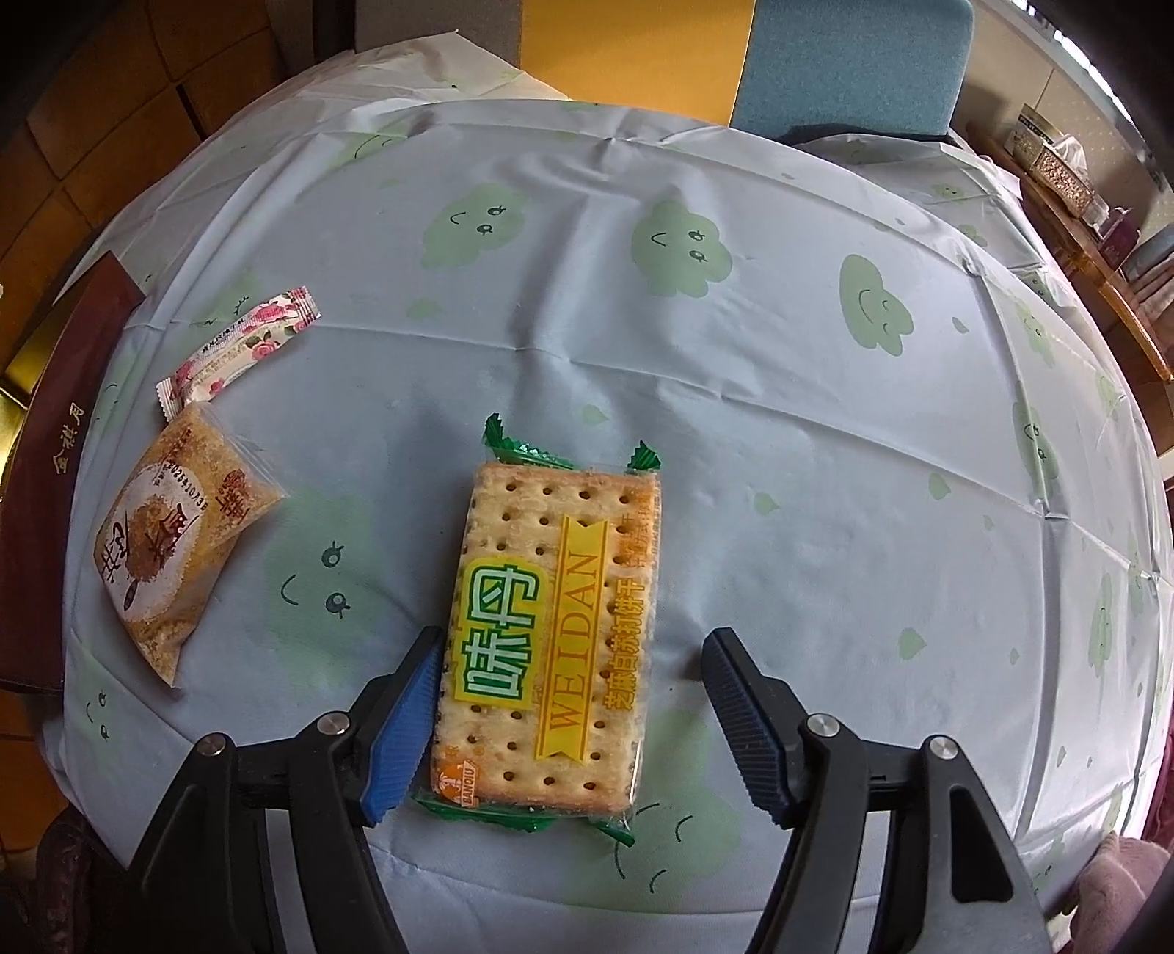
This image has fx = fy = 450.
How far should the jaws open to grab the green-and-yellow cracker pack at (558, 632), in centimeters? 4.6cm.
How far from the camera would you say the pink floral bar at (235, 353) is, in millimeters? 130mm.
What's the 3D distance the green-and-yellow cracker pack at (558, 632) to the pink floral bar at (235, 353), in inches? 6.3in.
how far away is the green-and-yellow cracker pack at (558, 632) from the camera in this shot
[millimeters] 100mm.
